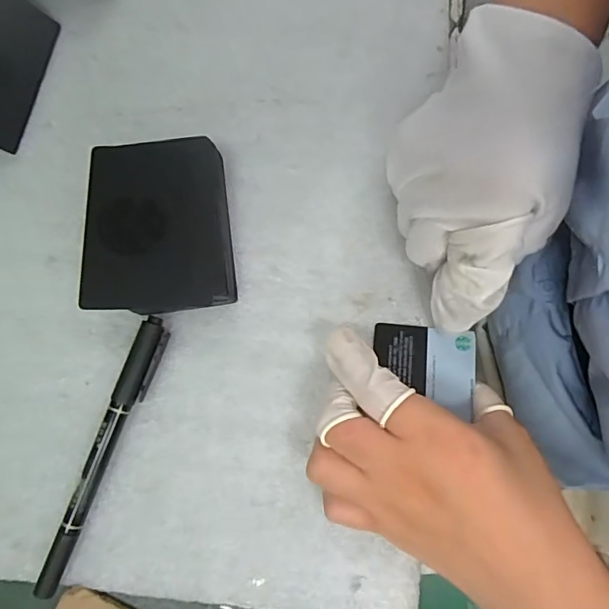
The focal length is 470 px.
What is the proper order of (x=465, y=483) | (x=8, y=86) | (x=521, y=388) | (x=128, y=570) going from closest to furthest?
(x=465, y=483) → (x=128, y=570) → (x=8, y=86) → (x=521, y=388)

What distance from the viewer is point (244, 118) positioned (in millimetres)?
267

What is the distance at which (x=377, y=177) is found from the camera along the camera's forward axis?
0.260m

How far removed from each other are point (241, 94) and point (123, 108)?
0.069 metres

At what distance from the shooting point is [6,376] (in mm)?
245

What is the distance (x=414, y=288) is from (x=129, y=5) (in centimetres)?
23.9

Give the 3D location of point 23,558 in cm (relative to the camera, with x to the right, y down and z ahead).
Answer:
(-13.5, 12.3, 22.5)

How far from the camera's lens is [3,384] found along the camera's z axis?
0.244m

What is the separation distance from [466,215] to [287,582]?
0.624ft

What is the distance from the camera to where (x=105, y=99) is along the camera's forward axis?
0.886ft

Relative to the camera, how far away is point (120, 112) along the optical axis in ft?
0.883

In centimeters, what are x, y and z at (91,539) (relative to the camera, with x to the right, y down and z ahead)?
(-10.4, 11.5, 22.8)

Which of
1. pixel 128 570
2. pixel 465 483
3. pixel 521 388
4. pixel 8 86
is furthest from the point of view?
pixel 521 388

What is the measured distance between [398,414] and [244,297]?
10.2 cm

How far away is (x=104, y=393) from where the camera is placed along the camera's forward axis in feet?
0.792

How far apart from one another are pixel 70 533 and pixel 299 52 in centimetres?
28.2

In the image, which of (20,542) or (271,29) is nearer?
(20,542)

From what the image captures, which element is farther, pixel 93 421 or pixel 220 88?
pixel 220 88

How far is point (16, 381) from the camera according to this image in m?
0.245

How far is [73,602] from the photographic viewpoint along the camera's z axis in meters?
0.222

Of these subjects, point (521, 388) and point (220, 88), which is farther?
point (521, 388)

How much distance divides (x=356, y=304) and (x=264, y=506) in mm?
113

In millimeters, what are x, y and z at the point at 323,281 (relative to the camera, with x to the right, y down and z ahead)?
(10, -12, 251)
